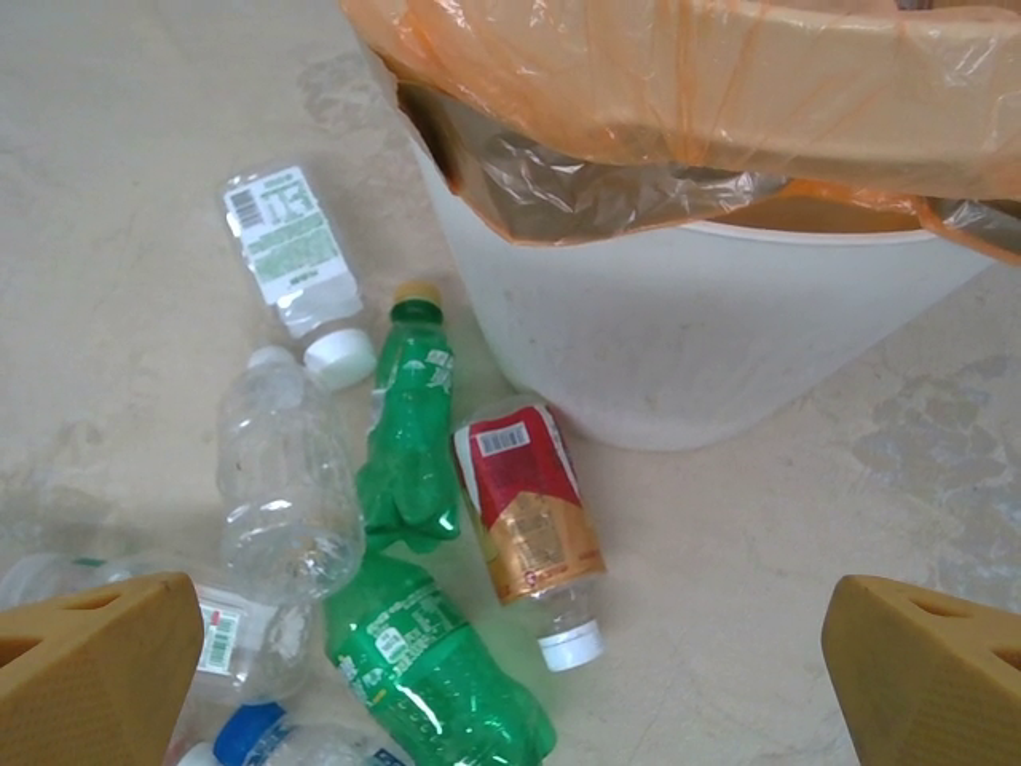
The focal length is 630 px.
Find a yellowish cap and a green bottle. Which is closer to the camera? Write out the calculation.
Yellowish cap: pixel (412, 291), depth ≈ 37.8 cm
Green bottle: pixel (402, 645), depth ≈ 28.1 cm
Compare the depths: 28.1 < 37.8
Closer to the camera: green bottle
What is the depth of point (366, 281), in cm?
42.3
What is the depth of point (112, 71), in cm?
50.9
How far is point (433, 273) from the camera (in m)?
0.422
